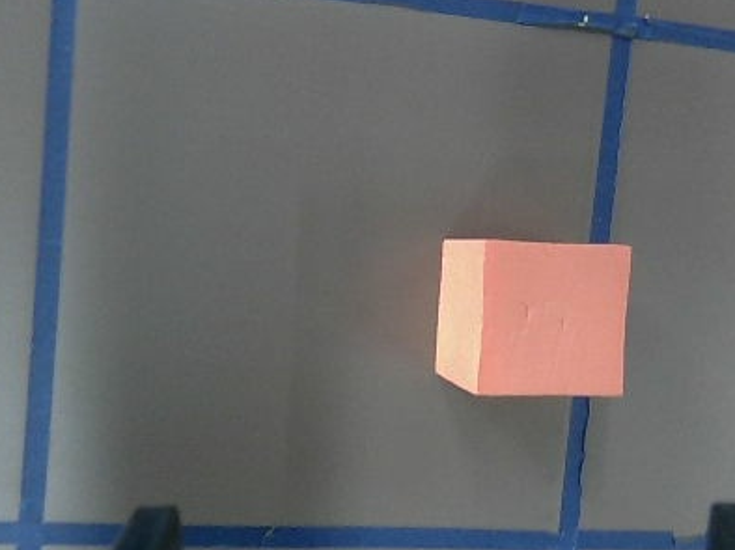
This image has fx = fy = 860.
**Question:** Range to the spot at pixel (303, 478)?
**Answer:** Close to 13.5 inches.

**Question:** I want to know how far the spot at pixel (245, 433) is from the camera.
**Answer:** It's 13.4 inches away.

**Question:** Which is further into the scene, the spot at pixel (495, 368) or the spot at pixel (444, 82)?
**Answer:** Probably the spot at pixel (444, 82).

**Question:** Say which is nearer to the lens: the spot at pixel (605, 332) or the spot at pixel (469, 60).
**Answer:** The spot at pixel (605, 332) is in front.

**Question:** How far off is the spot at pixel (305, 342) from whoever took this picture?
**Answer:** It's about 13.6 inches away.

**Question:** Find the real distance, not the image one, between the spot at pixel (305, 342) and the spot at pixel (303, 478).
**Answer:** I'd say 2.2 inches.

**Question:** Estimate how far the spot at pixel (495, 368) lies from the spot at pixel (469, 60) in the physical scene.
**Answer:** Close to 5.3 inches.

